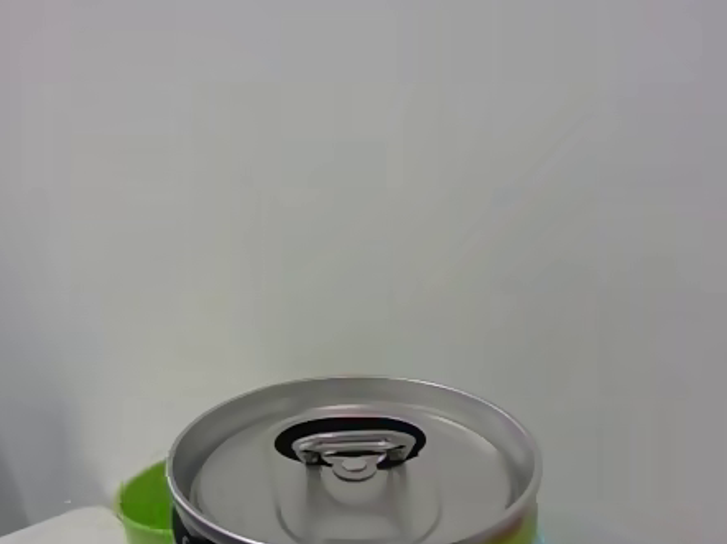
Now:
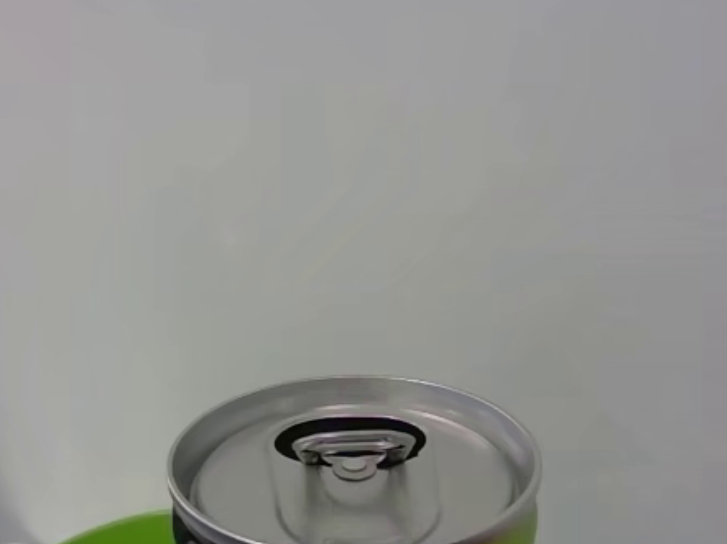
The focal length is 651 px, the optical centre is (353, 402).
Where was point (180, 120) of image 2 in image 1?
[287, 153]
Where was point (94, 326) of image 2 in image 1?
[199, 305]
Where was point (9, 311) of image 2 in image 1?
[124, 297]
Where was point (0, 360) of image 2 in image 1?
[109, 339]
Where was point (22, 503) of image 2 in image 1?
[108, 465]
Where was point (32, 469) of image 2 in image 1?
[124, 432]
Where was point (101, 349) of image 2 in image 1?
[203, 324]
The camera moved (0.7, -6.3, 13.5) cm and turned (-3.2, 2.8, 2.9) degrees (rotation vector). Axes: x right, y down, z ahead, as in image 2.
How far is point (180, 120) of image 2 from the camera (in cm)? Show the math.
Match in image 1: (287, 153)
Lens distortion: small
Without the rotation = (287, 153) rotated by (3.2, -2.8, -2.9) degrees = (239, 113)
Disparity in x = 239 - 180 = 59 px
Pixels from centre = 239 - 353 = -114 px
Depth = (focal length * move right - pixels from centre * move ahead) / disparity = (651 * 0.7 - (-114) * 13.5) / 59 = (455.7 - (-1539)) / 59 = 1994.7 / 59 = 33.8 cm
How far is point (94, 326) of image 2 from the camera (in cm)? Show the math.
Match in image 1: (199, 305)
Lens distortion: small
Without the rotation = (199, 305) rotated by (3.2, -2.8, -2.9) degrees = (158, 275)
Disparity in x = 158 - 94 = 64 px
Pixels from centre = 158 - 353 = -195 px
Depth = (focal length * move right - pixels from centre * move ahead) / disparity = (651 * 0.7 - (-195) * 13.5) / 64 = (455.7 - (-2632.5)) / 64 = 3088.2 / 64 = 48.3 cm
